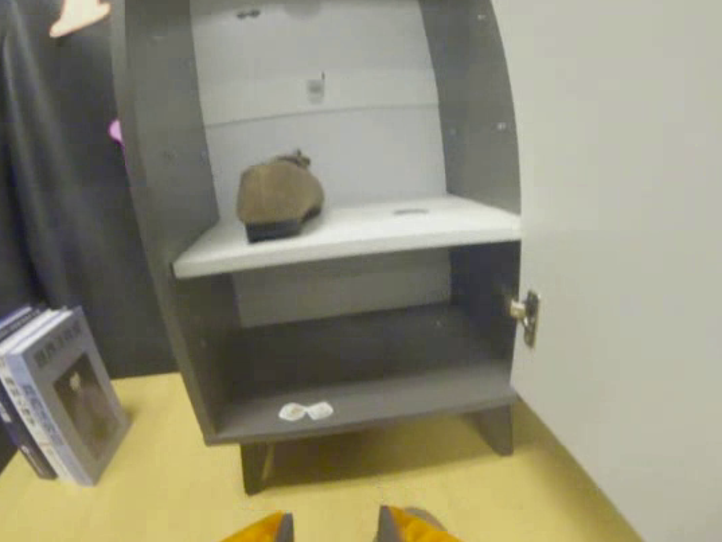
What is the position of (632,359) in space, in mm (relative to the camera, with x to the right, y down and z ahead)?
(199, 64, 271)

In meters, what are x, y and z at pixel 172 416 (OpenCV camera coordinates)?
(-0.312, 0.267, 0.643)

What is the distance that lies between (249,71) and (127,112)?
1.070 ft

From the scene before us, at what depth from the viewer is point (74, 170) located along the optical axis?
0.688 meters

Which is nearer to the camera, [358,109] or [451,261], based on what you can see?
[358,109]

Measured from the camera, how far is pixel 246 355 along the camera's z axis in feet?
1.914

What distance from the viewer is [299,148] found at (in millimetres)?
606

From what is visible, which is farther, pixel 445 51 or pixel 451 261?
pixel 451 261

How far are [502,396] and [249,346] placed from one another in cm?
36.1

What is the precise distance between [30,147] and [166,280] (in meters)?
0.659

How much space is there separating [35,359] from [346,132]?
1.745 feet

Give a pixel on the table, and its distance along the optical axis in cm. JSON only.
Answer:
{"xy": [157, 515], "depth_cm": 41.0}

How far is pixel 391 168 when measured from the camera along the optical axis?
631mm

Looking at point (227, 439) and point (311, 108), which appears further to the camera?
point (311, 108)

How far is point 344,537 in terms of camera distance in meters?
0.378

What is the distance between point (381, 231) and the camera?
0.400 meters

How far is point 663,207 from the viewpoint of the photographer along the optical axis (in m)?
0.228

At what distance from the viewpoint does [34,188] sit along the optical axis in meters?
0.680
